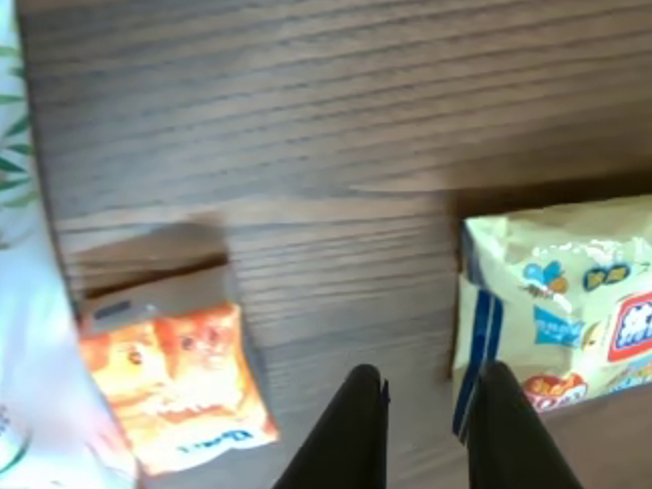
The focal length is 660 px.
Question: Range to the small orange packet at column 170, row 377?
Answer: It's roughly 9 in from the lens.

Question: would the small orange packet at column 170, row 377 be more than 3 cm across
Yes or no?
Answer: Yes.

